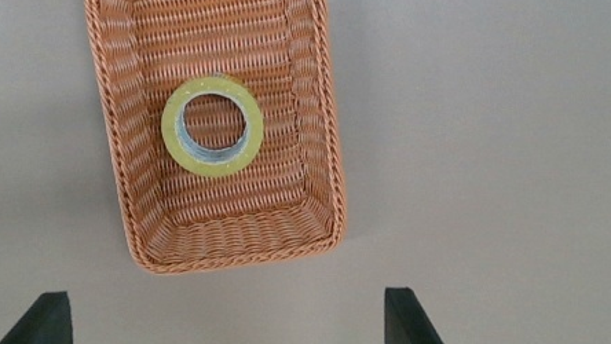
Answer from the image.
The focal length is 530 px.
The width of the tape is 0.108 meters.
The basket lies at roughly 0.601 meters from the camera.
